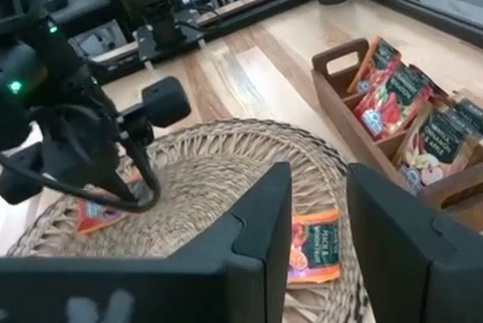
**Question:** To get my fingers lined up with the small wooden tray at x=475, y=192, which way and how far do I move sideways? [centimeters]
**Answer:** 12.8 centimeters right

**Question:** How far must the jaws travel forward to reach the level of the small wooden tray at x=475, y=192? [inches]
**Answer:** 5.7 inches

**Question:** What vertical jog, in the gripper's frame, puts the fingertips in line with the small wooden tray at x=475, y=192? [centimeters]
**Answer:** 9.9 centimeters down

